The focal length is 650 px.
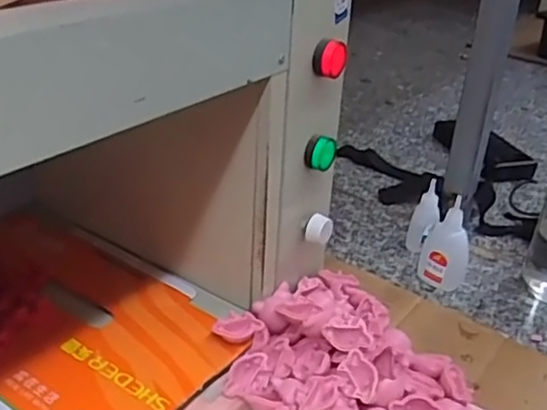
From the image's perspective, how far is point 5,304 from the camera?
0.512 metres

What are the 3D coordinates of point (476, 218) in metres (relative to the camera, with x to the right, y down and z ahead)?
(0.227, 0.015, 0.725)

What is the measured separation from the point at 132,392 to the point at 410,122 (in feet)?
2.051

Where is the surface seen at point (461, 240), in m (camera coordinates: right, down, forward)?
(0.171, 0.032, 0.589)

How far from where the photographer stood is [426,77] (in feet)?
3.617

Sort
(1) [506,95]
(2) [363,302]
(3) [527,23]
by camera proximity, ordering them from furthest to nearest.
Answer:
(3) [527,23], (1) [506,95], (2) [363,302]

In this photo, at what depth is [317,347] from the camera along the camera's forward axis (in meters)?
0.501

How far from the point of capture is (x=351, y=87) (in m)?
1.052

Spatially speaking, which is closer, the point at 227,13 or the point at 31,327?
the point at 227,13

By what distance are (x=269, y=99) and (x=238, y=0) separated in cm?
8.2

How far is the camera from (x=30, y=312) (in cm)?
50.5

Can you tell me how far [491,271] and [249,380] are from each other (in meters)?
0.295

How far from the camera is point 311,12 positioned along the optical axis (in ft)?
1.461

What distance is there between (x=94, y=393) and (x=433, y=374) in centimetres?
24.5

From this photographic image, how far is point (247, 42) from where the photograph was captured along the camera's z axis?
0.409 m

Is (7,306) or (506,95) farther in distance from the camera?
(506,95)

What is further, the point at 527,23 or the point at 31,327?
the point at 527,23

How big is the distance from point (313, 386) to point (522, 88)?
79.7 cm

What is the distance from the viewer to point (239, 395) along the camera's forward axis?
18.54 inches

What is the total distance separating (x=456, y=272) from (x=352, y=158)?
270 millimetres

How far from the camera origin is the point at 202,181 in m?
0.528

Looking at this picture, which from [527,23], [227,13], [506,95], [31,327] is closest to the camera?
[227,13]

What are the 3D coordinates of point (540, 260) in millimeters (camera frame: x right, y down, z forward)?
(254, 53, 617)
